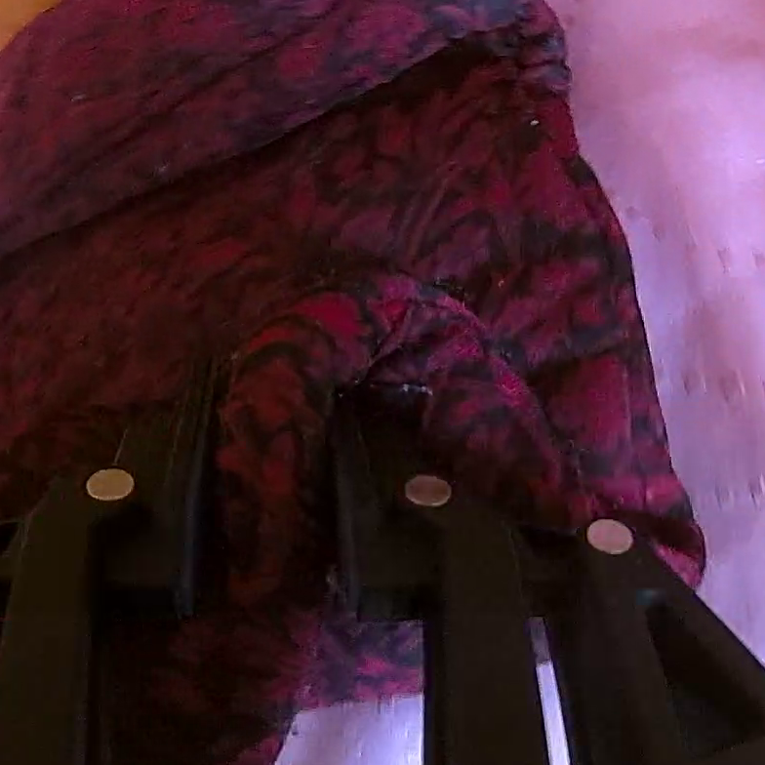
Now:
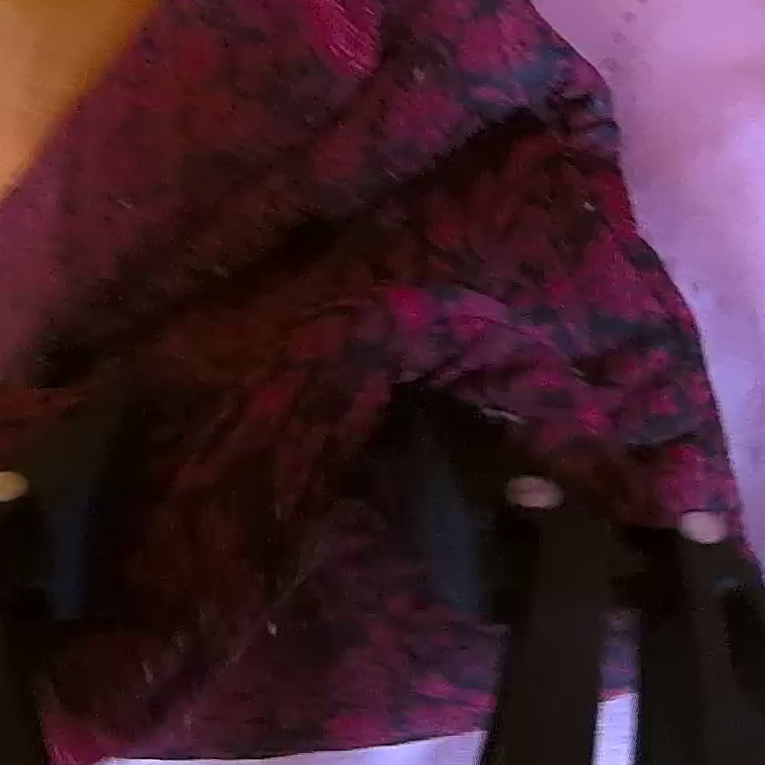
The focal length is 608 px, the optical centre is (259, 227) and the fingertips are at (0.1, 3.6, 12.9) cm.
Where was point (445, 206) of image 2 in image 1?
[397, 117]
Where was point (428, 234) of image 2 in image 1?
[378, 141]
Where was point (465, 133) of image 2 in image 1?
[427, 49]
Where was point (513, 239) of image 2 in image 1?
[459, 149]
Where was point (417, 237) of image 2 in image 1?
[366, 145]
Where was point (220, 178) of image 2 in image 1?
[178, 76]
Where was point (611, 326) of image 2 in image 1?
[543, 233]
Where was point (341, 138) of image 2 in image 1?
[307, 45]
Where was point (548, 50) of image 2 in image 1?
out of view
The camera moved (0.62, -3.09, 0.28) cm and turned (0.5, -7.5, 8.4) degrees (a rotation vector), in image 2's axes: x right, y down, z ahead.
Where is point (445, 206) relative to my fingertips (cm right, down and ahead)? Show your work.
Match in image 1: (397, 117)
Lens distortion: small
Without the rotation = (397, 117) rotated by (-0.5, 7.5, -8.4) degrees = (465, 93)
Shift in y = 93 - 206 = -113 px
Pixels from centre = 93 - 227 = -134 px
Depth = (focal length * move down - pixels from centre * move ahead) / shift = (608 * (-3.09) - (-134) * 0.28) / (-113) = (-1878.72 - (-37.52)) / (-113) = -1841.2 / (-113) = 16.3 cm
Right of the camera: about 5.2 cm
Down from the camera: about -0.6 cm
From the fingertips = (right, down, depth) - fingertips = (5.2, -0.6, 16.3) - (0.1, 3.6, 12.9) = (5.1, -4.2, 3.4) cm
Would the fingertips close on that exact spot? no
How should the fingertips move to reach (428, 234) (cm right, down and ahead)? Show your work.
Match in image 1: (378, 141)
Lens distortion: small
Without the rotation = (378, 141) rotated by (-0.5, 7.5, -8.4) degrees = (449, 121)
Shift in y = 121 - 234 = -113 px
Pixels from centre = 121 - 227 = -106 px
Depth = (focal length * move down - pixels from centre * move ahead) / shift = (608 * (-3.09) - (-106) * 0.28) / (-113) = (-1878.72 - (-29.68)) / (-113) = -1849.04 / (-113) = 16.4 cm
Right of the camera = (x - centre x) * depth / focal length = (428 - 259) * 16.4 / 608 = 4.6 cm
Down from the camera = (y - centre y) * depth / focal length = (234 - 227) * 16.4 / 608 = 0.2 cm
From the fingertips = (right, down, depth) - fingertips = (4.6, 0.2, 16.4) - (0.1, 3.6, 12.9) = (4.5, -3.4, 3.5) cm
Would the fingertips close on that exact spot? no
